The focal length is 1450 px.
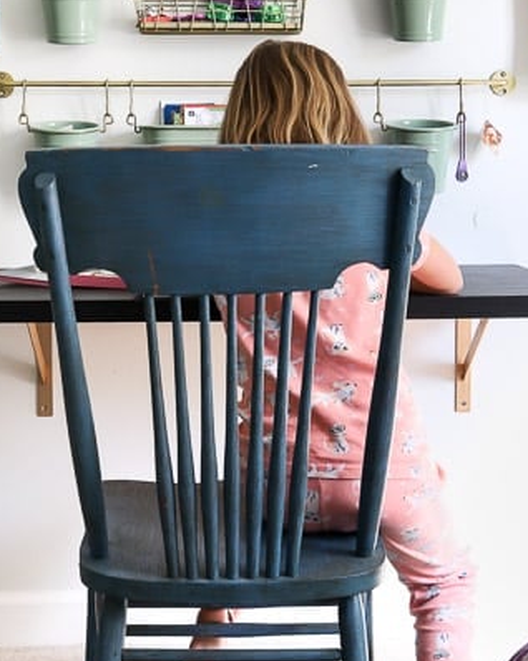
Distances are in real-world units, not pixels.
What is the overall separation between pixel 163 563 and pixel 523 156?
125 cm

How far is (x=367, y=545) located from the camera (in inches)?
65.7

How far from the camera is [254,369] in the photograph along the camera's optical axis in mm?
1565

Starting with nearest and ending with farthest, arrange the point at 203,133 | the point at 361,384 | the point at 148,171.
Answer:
the point at 148,171, the point at 361,384, the point at 203,133

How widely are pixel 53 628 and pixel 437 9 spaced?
1.29 metres

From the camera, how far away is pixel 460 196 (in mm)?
2578

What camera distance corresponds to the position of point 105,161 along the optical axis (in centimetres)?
148

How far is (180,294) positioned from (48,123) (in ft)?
3.64

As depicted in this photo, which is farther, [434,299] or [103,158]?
[434,299]

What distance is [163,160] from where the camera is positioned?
58.0 inches

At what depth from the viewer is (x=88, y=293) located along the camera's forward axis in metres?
2.13

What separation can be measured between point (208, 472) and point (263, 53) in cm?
60

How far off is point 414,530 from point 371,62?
0.97 m

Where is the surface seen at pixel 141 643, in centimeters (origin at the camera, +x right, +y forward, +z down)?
(-22, 259, 55)

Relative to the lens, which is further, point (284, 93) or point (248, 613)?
point (248, 613)

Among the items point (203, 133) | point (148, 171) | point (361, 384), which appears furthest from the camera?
point (203, 133)

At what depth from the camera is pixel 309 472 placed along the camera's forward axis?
1.80m

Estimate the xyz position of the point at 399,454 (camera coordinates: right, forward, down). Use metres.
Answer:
(0.18, 1.89, 0.16)

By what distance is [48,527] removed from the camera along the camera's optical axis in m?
2.64

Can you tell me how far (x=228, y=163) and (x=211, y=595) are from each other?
0.48 meters

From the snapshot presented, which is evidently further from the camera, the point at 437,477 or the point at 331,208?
the point at 437,477

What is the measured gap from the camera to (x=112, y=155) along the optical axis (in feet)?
4.86

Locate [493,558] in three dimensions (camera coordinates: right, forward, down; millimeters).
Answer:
(419, 2662, 416)
